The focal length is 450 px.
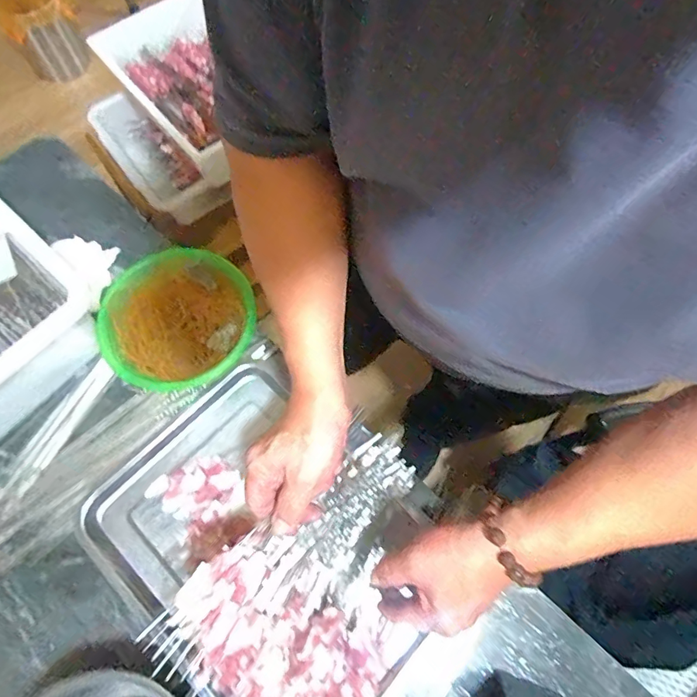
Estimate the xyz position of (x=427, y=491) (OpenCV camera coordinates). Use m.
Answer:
(0.089, 0.161, 0.513)

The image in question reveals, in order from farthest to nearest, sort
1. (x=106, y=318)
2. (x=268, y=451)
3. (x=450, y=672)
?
(x=106, y=318), (x=450, y=672), (x=268, y=451)

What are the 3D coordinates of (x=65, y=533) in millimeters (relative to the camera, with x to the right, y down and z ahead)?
(-317, 207, 510)

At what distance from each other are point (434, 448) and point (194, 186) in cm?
56.4

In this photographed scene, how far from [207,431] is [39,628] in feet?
0.852

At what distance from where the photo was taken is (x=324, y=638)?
426mm

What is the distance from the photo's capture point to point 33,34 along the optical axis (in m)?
1.448

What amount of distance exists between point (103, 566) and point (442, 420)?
1.355 ft

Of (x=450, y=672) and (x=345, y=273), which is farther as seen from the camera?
(x=450, y=672)

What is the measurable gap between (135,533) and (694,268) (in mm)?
550

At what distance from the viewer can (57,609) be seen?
48.6 centimetres

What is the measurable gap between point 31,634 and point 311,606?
0.983 feet

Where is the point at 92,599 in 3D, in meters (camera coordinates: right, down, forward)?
(-0.276, 0.270, 0.491)

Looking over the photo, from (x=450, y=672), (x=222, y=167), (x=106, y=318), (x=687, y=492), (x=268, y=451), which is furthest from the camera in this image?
(x=222, y=167)

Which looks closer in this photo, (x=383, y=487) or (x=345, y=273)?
(x=345, y=273)

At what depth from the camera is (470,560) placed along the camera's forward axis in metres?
0.347

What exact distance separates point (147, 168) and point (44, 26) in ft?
3.691

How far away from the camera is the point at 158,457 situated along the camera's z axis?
531 mm

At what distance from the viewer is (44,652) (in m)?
0.474

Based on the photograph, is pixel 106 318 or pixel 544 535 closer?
pixel 544 535

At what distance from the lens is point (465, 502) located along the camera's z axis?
0.502 meters

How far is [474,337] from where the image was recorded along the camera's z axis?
332 mm

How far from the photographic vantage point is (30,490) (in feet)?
1.716
